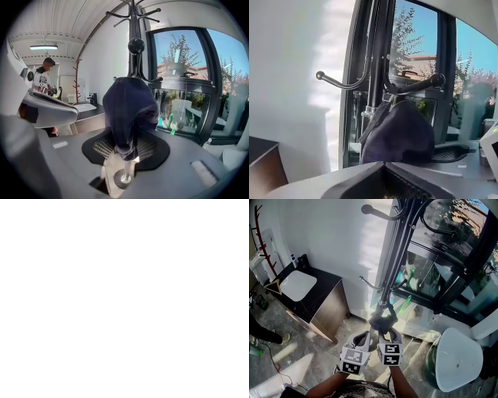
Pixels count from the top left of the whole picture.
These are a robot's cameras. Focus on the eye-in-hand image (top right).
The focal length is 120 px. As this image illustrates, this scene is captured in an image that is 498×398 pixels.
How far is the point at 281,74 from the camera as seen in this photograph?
431 millimetres

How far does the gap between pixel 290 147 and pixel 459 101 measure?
4.508 ft

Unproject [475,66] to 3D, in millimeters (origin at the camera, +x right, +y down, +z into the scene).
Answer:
(1029, -358, 924)

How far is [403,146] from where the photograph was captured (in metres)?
0.140

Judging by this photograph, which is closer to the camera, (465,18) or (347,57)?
(347,57)

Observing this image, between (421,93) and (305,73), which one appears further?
(421,93)

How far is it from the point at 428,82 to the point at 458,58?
104.5 centimetres

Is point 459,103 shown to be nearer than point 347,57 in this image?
No

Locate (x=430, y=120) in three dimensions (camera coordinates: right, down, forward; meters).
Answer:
(0.518, 0.188, 0.982)

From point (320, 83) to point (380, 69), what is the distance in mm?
323

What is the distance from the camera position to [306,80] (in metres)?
0.452

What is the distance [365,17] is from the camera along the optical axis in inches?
28.41

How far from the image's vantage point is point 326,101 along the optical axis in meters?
0.472

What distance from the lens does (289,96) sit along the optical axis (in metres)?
0.444

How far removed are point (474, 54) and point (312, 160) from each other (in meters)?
1.555

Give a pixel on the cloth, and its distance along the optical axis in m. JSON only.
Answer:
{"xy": [397, 135], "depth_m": 0.144}

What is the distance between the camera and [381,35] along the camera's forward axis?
23.3cm

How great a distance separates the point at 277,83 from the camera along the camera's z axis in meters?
0.431
